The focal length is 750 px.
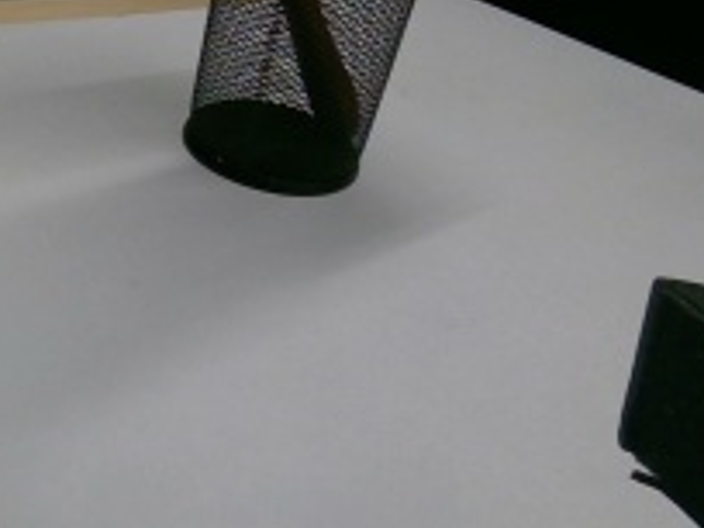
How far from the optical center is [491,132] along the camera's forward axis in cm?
45.4

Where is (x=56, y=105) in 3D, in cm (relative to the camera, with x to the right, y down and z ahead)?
(-13.7, -7.5, 33.5)

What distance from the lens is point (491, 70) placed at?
0.561 metres

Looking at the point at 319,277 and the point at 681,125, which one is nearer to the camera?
the point at 319,277

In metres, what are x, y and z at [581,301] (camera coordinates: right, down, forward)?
(0.089, 0.016, 0.319)

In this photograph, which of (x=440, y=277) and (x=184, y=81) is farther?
(x=184, y=81)

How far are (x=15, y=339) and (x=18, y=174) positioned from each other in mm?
98

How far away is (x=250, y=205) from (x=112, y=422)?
13.6 centimetres

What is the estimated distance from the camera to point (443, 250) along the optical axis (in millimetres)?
323

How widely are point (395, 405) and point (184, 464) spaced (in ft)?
0.236

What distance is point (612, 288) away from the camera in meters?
0.337

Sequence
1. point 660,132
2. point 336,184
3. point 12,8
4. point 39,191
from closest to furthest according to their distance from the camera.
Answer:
point 39,191 → point 336,184 → point 12,8 → point 660,132

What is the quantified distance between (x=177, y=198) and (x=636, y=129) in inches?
13.77

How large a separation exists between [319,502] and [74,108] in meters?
0.231

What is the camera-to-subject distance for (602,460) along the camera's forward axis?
9.52 inches

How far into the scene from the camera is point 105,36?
42.4 centimetres

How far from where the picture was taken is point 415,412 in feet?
0.765

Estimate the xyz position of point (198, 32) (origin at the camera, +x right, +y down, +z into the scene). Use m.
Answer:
(-0.097, -0.145, 0.468)

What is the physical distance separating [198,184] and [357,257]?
0.242 ft

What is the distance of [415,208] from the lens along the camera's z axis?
0.348 meters

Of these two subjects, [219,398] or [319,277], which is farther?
[319,277]

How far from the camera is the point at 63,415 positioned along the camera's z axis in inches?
7.41

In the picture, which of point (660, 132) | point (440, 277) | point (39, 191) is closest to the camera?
point (39, 191)
